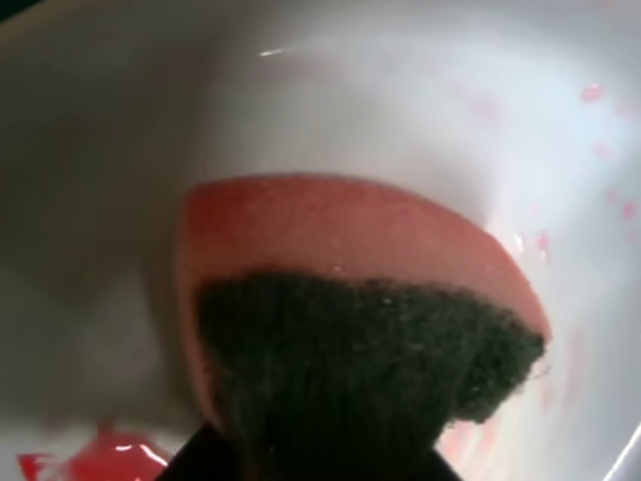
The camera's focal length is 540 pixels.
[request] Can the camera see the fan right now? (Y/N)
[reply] N
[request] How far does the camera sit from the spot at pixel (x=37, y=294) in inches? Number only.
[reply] 3.0
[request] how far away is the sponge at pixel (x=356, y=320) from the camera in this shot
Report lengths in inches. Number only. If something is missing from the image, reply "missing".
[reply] 2.8
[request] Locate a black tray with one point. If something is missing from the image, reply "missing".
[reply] missing
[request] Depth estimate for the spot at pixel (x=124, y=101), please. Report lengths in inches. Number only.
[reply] 2.7
